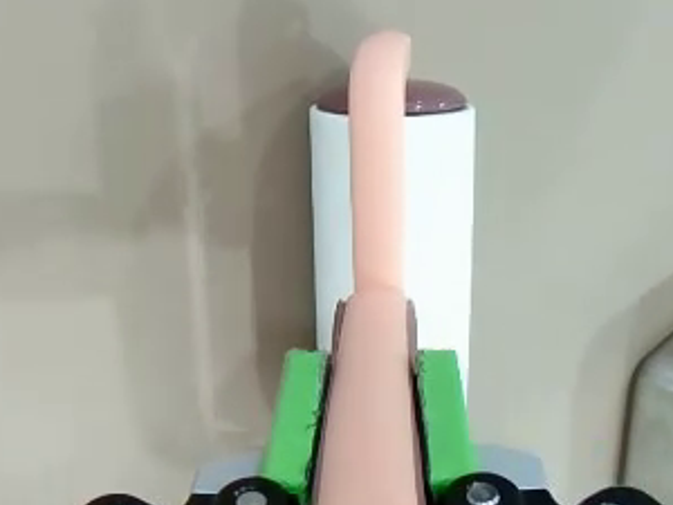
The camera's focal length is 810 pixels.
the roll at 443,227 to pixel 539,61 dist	130 mm
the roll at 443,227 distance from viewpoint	198 mm
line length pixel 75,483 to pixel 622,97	280 mm
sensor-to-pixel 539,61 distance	298 mm
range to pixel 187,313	213 mm
